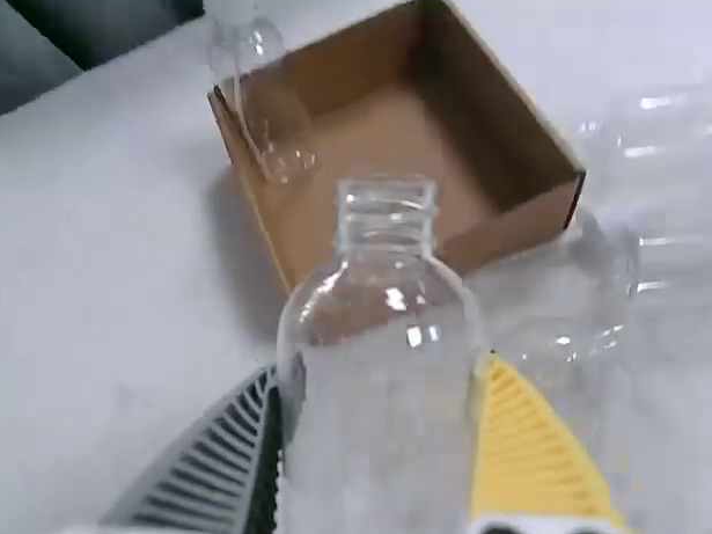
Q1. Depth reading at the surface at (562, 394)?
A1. About 24.8 centimeters.

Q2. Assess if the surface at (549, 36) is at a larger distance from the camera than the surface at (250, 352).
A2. Yes.

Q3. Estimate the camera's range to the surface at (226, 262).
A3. About 30.5 centimeters.

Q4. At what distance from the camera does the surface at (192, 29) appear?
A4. About 39.0 centimeters.

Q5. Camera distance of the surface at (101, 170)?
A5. About 34.6 centimeters.

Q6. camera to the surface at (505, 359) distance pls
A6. About 25.9 centimeters.

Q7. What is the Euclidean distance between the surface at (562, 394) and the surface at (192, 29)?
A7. About 35.2 centimeters.

